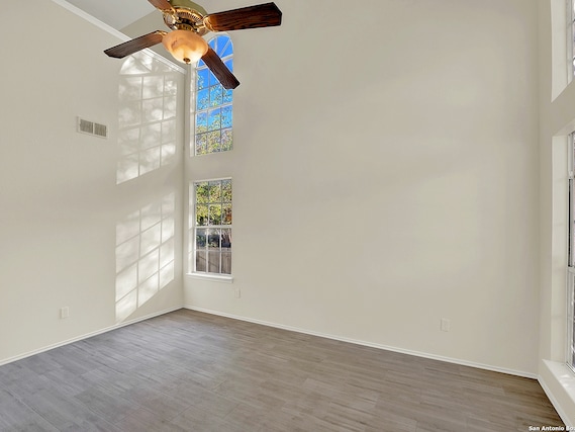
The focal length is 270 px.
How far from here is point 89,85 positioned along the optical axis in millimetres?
3426

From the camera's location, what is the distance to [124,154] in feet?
12.5

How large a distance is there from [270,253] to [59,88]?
3.09 m

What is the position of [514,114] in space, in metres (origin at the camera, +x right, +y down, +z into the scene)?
(2.11, -0.94, 2.42)

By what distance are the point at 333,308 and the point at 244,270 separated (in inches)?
55.1

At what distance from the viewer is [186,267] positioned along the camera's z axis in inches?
178

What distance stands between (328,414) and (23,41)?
4.53 meters

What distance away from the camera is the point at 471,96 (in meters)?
2.59

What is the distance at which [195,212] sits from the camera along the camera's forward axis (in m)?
4.60

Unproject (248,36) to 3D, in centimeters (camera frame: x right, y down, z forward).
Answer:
(-56, -261, 400)

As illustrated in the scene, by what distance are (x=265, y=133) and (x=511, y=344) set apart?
3.60 m

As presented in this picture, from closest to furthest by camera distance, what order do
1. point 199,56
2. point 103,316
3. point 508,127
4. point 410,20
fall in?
1. point 199,56
2. point 508,127
3. point 410,20
4. point 103,316

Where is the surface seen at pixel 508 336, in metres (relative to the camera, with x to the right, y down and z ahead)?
(2.06, 1.12, 2.43)

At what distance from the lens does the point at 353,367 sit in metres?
2.58

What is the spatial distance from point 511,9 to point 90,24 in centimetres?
462

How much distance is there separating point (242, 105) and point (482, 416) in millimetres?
4234

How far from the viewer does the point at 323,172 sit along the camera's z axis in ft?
11.0

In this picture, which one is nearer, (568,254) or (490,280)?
(568,254)

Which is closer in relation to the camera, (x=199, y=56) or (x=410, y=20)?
(x=199, y=56)

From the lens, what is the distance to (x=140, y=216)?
3.99 m

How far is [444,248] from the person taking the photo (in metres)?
2.70

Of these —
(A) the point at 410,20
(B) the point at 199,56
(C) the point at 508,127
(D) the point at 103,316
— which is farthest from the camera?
(D) the point at 103,316

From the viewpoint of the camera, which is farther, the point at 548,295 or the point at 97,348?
the point at 97,348
